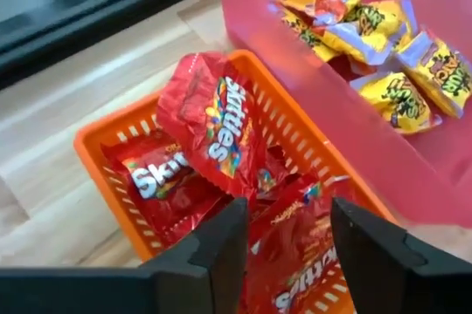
(1) From the wrist camera, does the pink basket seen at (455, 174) show up left or right of the gripper?
Solution: right
(2) From the wrist camera, does the packet seen at (440, 69) show up left or right of the gripper?
Solution: right
(3) I need the approach-axis distance from the fingertips to the pink basket. Report lengths in centimetres.
Solution: 12
